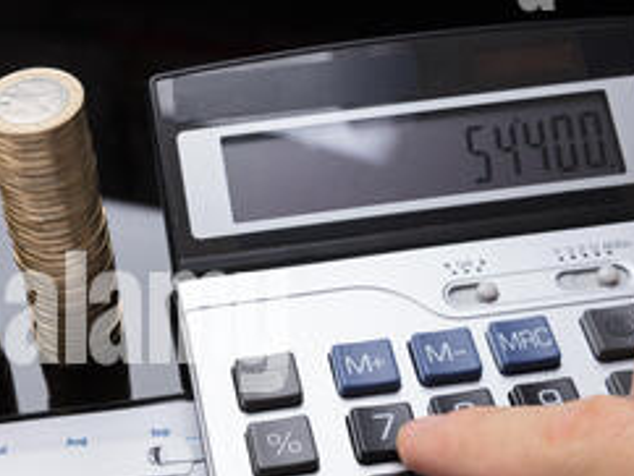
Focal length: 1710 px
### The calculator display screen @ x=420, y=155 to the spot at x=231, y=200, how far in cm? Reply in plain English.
I'd say 5.3 centimetres.

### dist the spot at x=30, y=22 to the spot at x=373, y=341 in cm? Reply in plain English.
Just about 19.3 centimetres.

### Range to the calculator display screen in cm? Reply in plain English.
The calculator display screen sits about 46.0 centimetres away.

